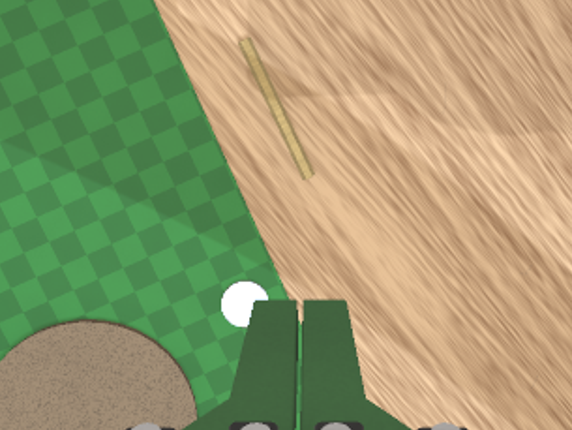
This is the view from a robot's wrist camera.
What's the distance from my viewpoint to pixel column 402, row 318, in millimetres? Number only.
361
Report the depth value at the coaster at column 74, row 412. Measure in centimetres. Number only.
35.6
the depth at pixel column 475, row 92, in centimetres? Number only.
34.2
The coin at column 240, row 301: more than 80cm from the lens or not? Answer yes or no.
no
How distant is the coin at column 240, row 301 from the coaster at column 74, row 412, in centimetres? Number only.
9.3
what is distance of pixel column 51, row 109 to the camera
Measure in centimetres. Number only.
33.2
